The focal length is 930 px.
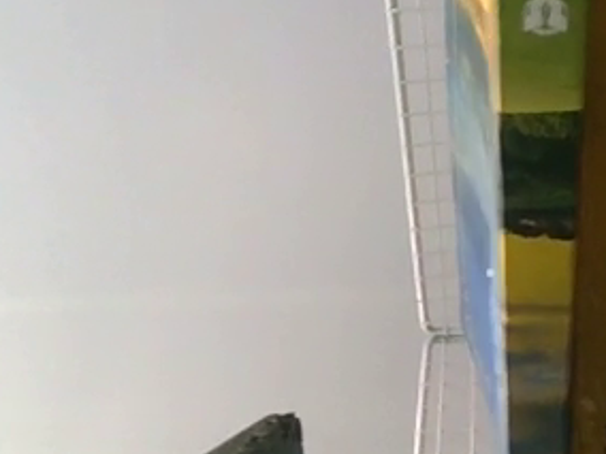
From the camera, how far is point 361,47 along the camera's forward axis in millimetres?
537

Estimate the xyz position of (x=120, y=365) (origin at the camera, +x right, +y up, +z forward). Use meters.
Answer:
(-0.134, -0.107, 0.746)

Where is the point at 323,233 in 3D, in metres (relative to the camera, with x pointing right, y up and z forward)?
(0.015, -0.005, 0.629)

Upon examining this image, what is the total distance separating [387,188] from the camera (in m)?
0.596

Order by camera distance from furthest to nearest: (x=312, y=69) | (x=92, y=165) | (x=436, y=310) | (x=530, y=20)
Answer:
(x=92, y=165) > (x=312, y=69) > (x=436, y=310) > (x=530, y=20)

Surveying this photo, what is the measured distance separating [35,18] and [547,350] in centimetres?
49.4

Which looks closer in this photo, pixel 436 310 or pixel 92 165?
pixel 436 310

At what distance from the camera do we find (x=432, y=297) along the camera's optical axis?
390 mm

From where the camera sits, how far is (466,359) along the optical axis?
0.389 meters

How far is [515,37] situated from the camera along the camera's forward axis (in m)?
0.092

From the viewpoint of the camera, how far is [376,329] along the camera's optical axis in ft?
2.230

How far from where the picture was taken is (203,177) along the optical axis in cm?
61.4

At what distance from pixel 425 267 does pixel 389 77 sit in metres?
0.194

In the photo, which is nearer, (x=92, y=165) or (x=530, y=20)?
(x=530, y=20)

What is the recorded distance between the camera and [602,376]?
5.21 inches

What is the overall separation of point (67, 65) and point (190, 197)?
0.105m

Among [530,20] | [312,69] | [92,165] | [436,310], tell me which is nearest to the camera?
[530,20]

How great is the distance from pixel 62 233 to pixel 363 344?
0.216 meters

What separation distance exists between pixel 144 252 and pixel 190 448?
0.219 meters

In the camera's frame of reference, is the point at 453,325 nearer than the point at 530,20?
No

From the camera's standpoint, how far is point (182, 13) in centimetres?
54.4

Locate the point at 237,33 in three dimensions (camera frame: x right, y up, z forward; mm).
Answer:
(-32, 105, 545)

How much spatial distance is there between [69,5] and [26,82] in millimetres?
61
